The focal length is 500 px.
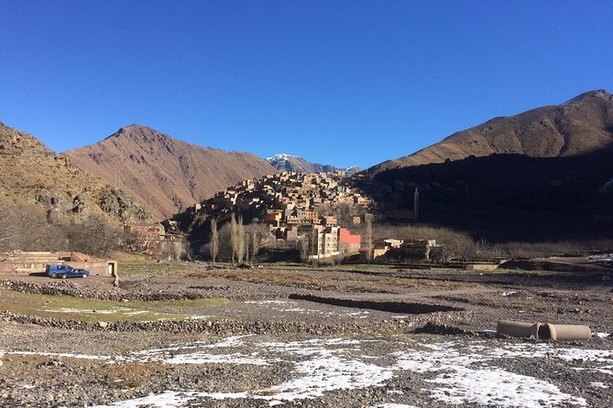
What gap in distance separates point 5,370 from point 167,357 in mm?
3891

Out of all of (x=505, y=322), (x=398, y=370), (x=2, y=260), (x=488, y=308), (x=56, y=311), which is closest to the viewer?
(x=398, y=370)

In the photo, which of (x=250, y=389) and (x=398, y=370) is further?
(x=398, y=370)

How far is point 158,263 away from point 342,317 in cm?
6000

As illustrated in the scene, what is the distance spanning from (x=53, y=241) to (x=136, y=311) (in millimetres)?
49304

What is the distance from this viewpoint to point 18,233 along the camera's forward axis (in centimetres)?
4969

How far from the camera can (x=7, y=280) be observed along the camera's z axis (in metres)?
32.8

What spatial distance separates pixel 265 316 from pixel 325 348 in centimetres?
945

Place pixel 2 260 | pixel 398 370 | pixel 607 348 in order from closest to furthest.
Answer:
pixel 398 370, pixel 607 348, pixel 2 260

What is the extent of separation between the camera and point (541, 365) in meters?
12.5

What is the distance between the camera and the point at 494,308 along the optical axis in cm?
2864

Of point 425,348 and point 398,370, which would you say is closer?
point 398,370

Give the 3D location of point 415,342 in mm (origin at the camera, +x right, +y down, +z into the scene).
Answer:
(3675, 4678, 16688)

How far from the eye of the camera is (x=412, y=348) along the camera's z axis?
15492mm

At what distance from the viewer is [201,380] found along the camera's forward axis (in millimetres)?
10484

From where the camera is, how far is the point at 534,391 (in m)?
9.87

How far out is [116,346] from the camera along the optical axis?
15.3 m

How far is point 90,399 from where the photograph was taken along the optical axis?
28.6 ft

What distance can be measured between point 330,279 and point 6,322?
3891cm

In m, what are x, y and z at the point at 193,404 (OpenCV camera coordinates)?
(-1.98, 3.54, 8.70)

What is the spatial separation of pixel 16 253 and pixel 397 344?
3919cm

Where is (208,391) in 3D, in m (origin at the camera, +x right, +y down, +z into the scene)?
(-1.90, 3.65, 9.59)

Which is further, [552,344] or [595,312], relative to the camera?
[595,312]
